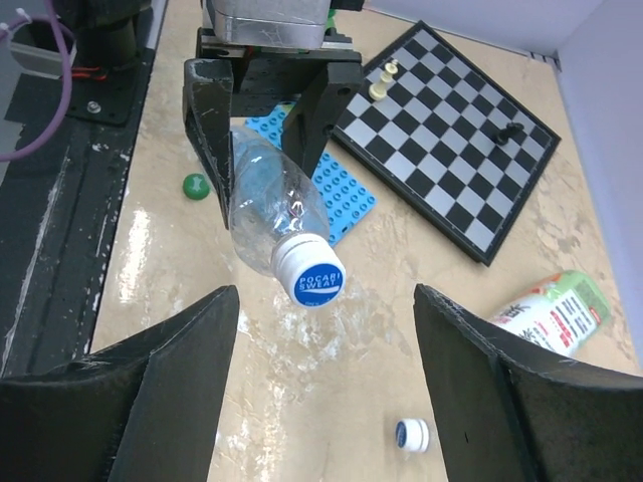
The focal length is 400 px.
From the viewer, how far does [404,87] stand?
0.593 m

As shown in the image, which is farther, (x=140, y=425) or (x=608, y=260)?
(x=608, y=260)

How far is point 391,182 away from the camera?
520mm

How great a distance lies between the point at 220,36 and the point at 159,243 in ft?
1.048

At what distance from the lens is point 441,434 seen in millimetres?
115

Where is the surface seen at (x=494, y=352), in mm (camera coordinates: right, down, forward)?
(35, 22, 83)

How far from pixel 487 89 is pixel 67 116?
60.5cm

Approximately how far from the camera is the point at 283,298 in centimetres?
44.1

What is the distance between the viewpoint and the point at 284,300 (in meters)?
0.441

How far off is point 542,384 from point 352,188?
449mm

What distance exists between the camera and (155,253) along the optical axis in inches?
16.46

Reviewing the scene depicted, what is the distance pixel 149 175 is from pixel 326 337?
10.70 inches

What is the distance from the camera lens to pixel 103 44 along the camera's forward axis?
17.03 inches

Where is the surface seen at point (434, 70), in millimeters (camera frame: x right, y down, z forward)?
(168, -282, 628)

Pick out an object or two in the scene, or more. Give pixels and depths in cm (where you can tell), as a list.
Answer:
- loose blue-and-white cap (413, 435): 38.1 cm
- green cap (195, 185): 44.6 cm
- labelled capped bottle (558, 306): 45.4 cm
- clear bottle (264, 207)
- chessboard (452, 132): 58.6 cm

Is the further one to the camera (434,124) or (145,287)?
(434,124)

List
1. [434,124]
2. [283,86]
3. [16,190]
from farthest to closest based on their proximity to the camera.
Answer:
[434,124]
[16,190]
[283,86]

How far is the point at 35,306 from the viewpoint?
0.363m
